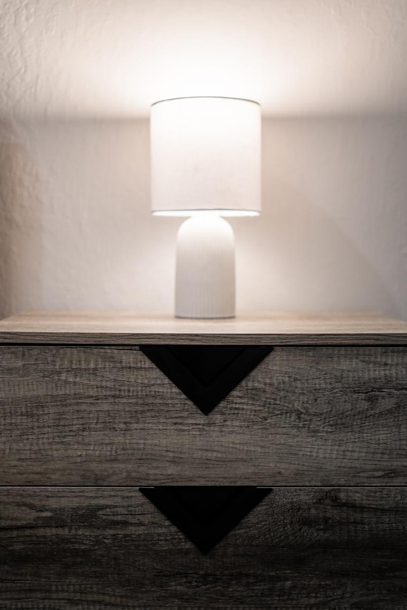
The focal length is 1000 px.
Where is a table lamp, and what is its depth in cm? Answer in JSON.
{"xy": [205, 191], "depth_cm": 145.3}
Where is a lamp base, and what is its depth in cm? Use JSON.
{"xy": [205, 268], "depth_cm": 150.9}
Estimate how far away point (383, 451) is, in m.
1.36
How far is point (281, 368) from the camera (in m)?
1.35
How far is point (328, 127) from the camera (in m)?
1.64
